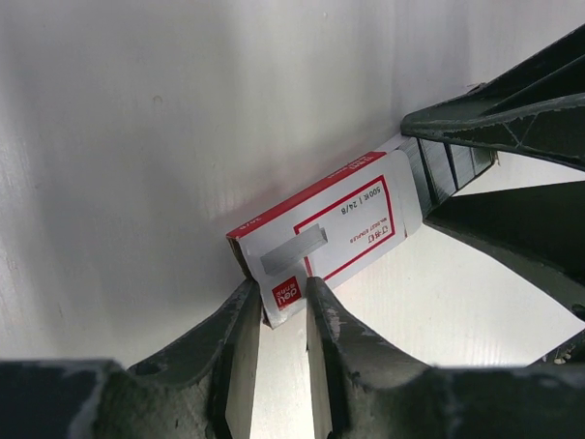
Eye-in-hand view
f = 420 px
left/right shift for the red-and-white box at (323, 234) = right: 15 mm
lens-to-red-and-white box distance = 148 mm
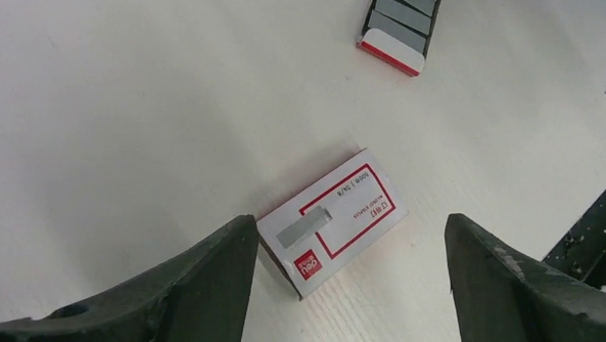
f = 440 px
left/right shift for the red-and-white box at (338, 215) = left: 6 mm
lens-to-red-and-white box distance = 202 mm
